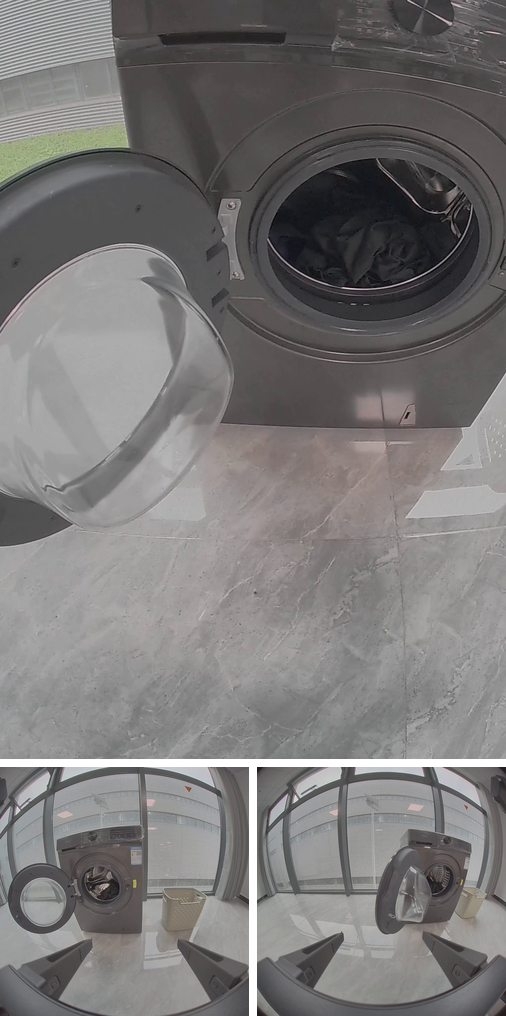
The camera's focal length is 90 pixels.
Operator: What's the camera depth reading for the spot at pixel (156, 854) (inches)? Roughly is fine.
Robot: 46 in
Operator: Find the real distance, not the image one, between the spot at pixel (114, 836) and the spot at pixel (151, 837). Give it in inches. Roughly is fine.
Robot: 32 in
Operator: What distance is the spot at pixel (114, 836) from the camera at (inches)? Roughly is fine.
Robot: 19 in
